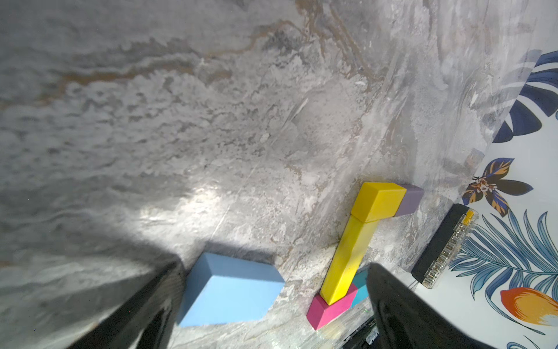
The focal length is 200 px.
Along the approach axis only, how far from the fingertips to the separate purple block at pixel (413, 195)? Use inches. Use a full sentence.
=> The remaining forward travel before the fingers are even with the separate purple block at pixel (413, 195) is 4.4 inches.
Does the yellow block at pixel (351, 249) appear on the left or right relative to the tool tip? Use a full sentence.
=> Relative to the end effector, the yellow block at pixel (351, 249) falls on the right.
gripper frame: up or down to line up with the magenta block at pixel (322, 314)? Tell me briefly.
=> Go down.
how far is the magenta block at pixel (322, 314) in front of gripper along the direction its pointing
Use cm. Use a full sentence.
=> In the gripper's forward direction, the gap from the tips to the magenta block at pixel (322, 314) measures 4.6 centimeters.
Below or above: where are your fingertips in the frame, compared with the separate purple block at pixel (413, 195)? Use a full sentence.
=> In the frame, the fingertips are below the separate purple block at pixel (413, 195).
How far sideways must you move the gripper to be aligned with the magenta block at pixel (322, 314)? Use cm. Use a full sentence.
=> Relative to the jaws, the side-to-side position of the magenta block at pixel (322, 314) is 4.7 centimeters right.
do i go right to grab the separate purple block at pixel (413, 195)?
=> Yes.
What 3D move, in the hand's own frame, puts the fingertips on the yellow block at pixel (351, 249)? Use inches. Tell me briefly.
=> You'd move 2.7 inches right, 2.1 inches down and 2.4 inches forward.
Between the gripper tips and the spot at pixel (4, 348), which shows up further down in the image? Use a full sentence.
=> The spot at pixel (4, 348) is further down in the image.
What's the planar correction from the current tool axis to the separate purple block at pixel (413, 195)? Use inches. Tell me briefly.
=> Go 5.9 inches right and 1.4 inches down.
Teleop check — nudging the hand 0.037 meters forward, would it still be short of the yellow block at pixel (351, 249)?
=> Yes.
